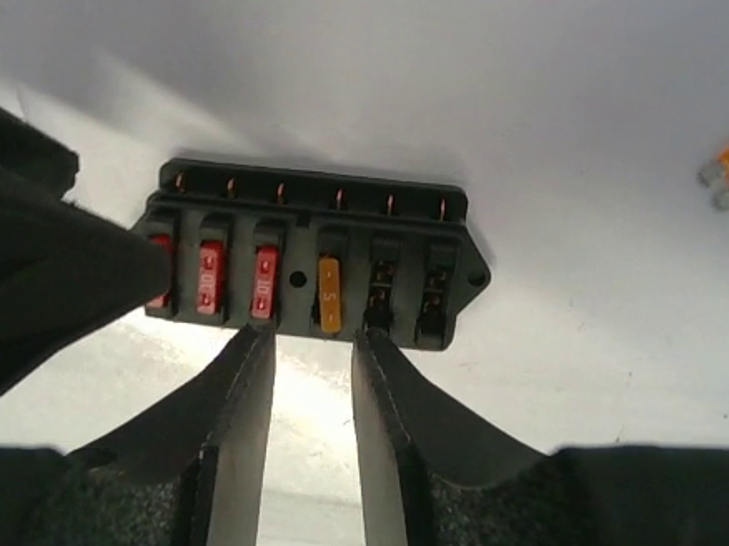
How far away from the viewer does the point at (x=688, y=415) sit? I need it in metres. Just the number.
0.227
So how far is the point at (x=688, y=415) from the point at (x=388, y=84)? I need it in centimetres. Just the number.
14.9
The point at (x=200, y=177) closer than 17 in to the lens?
yes
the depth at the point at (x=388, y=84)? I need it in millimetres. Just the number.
197
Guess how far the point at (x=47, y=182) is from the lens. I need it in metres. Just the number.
0.171
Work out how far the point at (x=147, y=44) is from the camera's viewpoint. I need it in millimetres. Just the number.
196
